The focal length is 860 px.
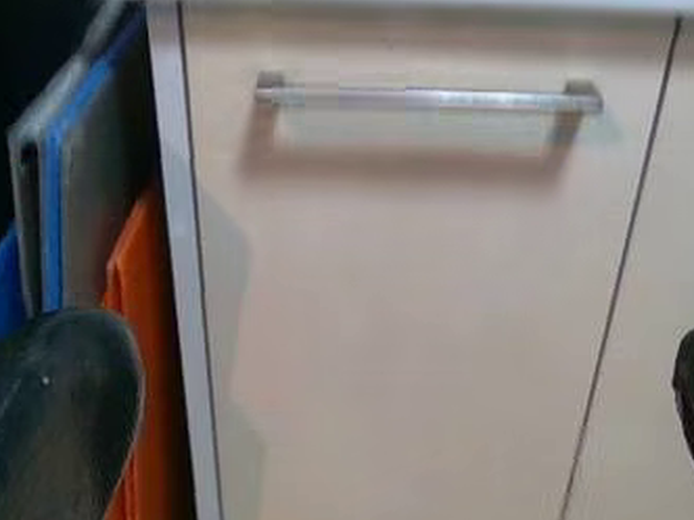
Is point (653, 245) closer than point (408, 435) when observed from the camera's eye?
Yes

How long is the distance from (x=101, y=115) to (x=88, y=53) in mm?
56

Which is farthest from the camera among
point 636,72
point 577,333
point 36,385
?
point 577,333

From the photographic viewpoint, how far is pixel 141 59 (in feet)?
1.78

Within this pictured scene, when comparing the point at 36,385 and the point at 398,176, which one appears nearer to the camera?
the point at 36,385

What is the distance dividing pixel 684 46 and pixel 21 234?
0.38m

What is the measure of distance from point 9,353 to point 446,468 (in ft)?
2.04

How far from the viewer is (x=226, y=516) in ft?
2.31

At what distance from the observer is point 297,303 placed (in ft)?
1.92

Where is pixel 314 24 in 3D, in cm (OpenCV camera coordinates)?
(-1.9, -13.4, 48.1)

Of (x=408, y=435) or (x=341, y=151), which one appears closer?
(x=341, y=151)

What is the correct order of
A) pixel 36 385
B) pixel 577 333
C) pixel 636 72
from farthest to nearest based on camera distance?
1. pixel 577 333
2. pixel 636 72
3. pixel 36 385

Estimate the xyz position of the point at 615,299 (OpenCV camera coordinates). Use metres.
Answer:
(0.183, 0.028, 0.582)

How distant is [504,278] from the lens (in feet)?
1.88

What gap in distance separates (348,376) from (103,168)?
0.24m

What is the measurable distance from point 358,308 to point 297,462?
15.7 centimetres

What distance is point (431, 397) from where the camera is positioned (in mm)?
629

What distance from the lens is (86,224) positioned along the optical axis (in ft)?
1.54

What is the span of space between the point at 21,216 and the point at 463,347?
0.32m

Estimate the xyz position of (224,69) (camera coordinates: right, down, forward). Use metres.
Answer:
(-0.072, -0.111, 0.495)

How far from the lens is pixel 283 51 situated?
0.49m

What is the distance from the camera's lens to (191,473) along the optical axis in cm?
80.6

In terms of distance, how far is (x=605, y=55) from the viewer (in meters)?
0.49
